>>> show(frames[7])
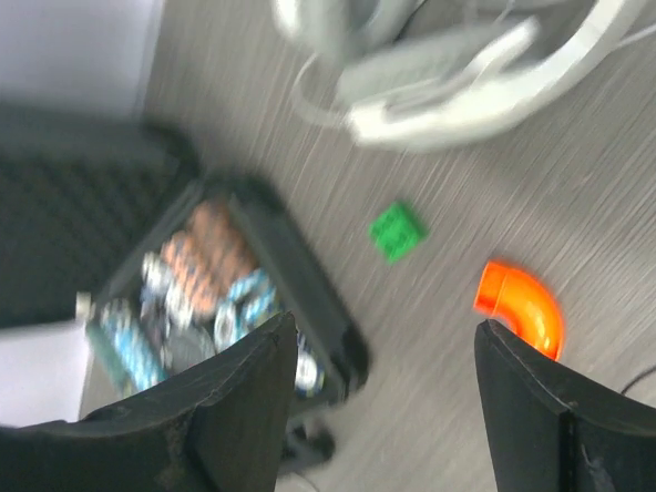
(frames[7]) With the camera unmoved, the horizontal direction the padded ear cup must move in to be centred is left.
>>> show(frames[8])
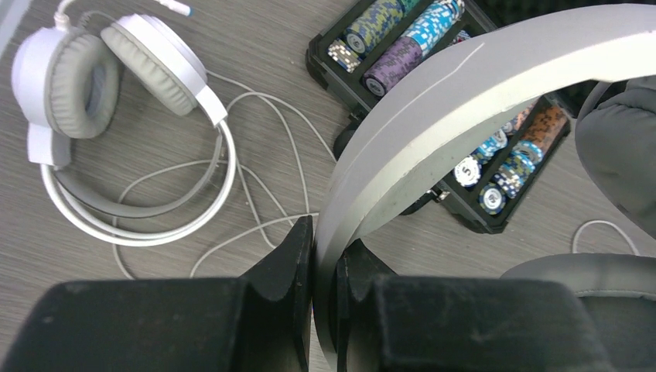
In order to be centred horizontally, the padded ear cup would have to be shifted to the right.
